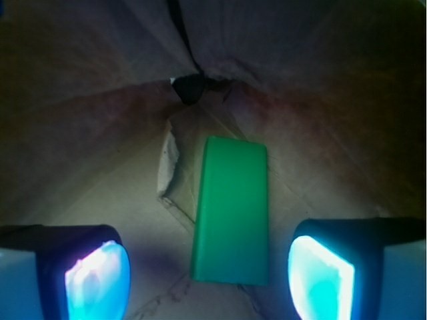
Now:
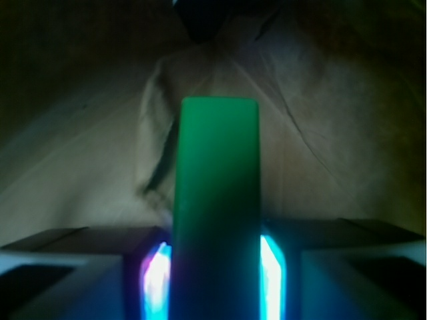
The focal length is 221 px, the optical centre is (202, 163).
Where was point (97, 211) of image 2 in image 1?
[130, 216]
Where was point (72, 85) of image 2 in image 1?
[110, 138]
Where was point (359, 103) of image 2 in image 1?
[293, 135]
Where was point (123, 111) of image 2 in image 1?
[143, 152]
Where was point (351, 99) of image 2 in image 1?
[287, 133]
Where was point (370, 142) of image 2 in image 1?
[305, 159]
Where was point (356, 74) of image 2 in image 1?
[288, 117]
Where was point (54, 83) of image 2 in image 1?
[99, 137]
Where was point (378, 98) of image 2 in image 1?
[305, 130]
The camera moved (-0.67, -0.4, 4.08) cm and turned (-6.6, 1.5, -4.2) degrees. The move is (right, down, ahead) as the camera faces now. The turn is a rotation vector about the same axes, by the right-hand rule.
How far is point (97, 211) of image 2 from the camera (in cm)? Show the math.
Same point in image 1: (130, 216)
Lens distortion: small
Without the rotation = (130, 216) rotated by (6.6, -1.5, 4.2) degrees = (122, 185)
Disparity in y = 185 − 211 = -26 px
Pixels from centre = 185 − 163 = 22 px
Depth = (focal length × move down − pixels from centre × move ahead) ÷ disparity = (221 × (-0.4) − 22 × 4.08) ÷ (-26) = (-88.4 − 89.76) ÷ (-26) = -178.16 ÷ (-26) = 6.9 cm
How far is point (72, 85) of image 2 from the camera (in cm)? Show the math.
Same point in image 1: (110, 138)
Lens distortion: too large to triangulate
Depth by eye ≈ 7.1 cm
